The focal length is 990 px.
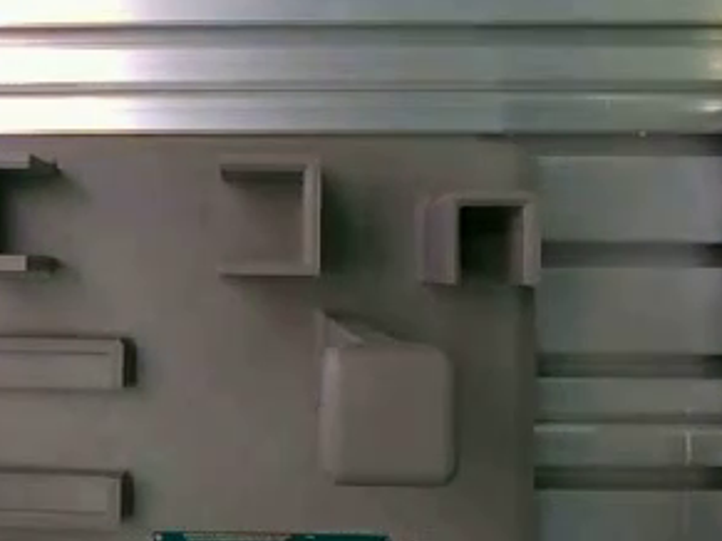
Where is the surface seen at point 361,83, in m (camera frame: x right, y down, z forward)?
(-0.001, -0.069, 0.361)

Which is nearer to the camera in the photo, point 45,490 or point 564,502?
point 45,490

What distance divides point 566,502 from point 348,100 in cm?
16.4

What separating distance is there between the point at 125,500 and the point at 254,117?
0.145m

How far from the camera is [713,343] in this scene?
1.227 feet

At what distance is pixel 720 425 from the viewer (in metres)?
0.375

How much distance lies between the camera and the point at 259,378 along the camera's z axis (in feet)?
1.149

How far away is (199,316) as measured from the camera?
34.8 centimetres

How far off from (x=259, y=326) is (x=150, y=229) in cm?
5.2

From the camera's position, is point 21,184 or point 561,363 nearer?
point 21,184

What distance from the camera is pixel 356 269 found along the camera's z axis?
0.354 m

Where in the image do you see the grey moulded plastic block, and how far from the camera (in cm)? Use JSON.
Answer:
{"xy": [169, 269], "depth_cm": 34.7}

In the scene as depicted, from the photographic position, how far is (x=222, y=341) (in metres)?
0.349

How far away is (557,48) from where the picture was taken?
0.367 metres

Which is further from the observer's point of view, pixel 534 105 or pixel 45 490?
pixel 534 105

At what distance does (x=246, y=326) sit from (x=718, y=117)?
18.6cm

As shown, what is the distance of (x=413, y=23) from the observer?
0.362m

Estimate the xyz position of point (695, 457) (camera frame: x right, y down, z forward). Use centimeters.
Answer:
(11.7, 6.6, 37.4)
